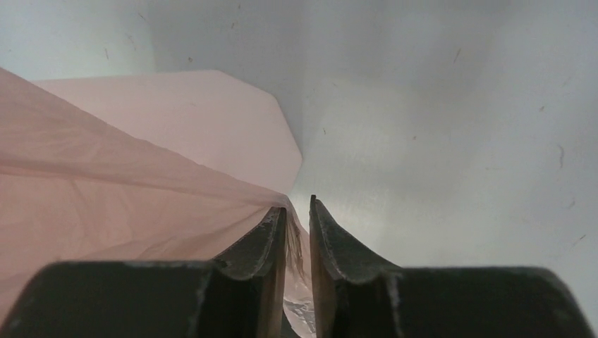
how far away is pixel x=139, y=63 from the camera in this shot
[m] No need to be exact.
Roughly 0.31 m
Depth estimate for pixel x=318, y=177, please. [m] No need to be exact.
Roughly 0.29 m
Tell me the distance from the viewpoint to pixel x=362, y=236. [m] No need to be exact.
Roughly 0.31 m
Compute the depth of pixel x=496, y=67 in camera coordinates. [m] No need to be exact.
Roughly 0.21 m
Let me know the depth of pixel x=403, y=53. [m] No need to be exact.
Roughly 0.23 m
